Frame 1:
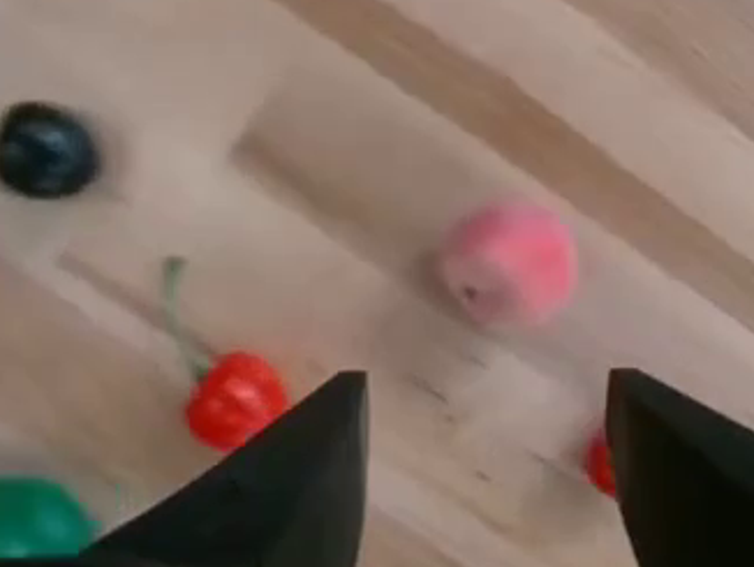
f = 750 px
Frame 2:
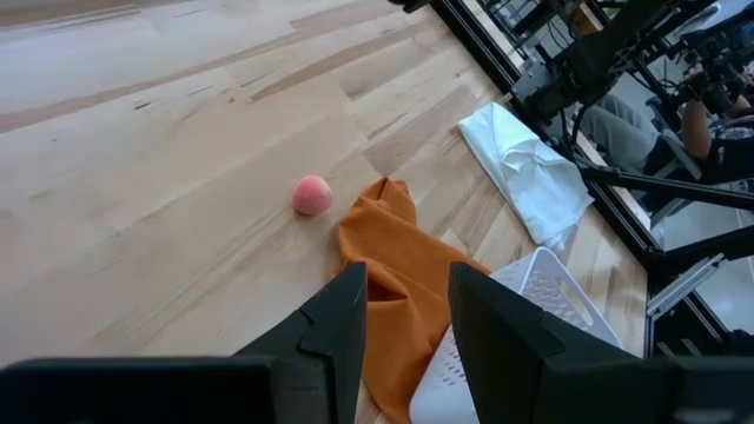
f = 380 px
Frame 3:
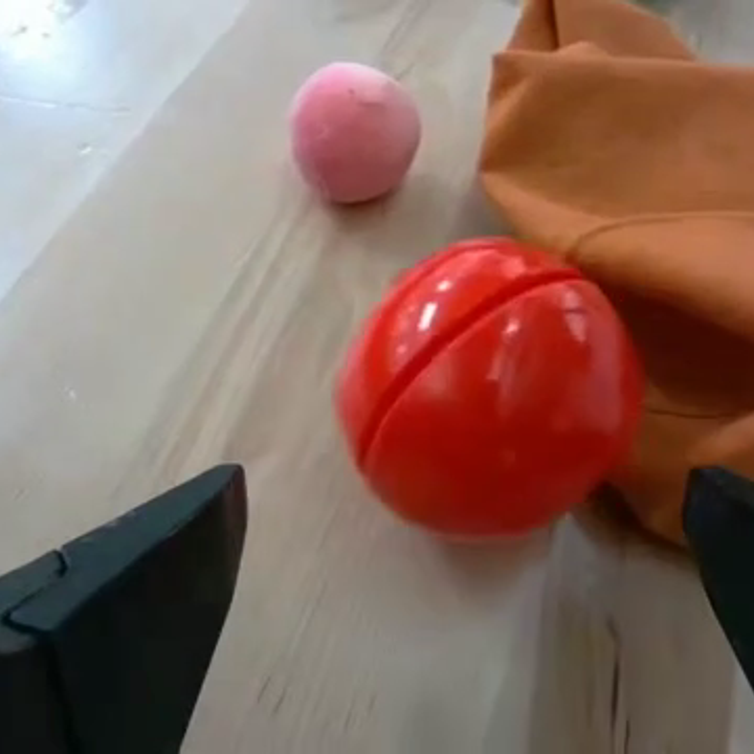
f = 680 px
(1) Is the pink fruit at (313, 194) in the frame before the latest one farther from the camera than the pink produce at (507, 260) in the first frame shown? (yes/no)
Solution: Yes.
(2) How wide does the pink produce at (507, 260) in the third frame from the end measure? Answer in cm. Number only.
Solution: 3.9
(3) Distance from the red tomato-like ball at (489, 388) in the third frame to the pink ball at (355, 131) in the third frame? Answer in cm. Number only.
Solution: 8.8
